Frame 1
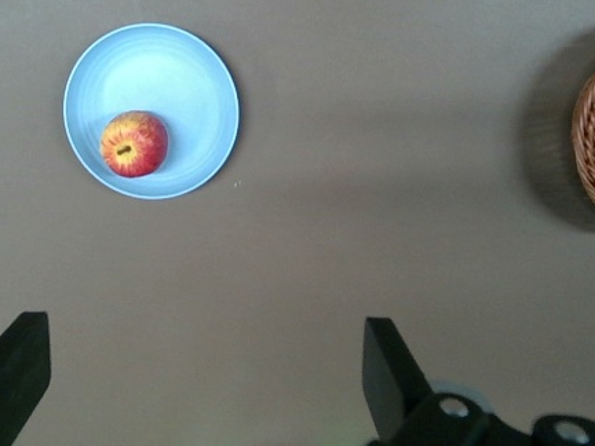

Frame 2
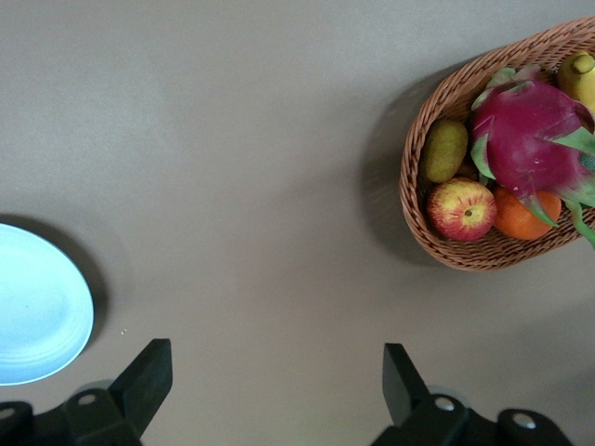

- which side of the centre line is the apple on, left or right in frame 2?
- Right.
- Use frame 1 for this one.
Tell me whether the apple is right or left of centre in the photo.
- Left.
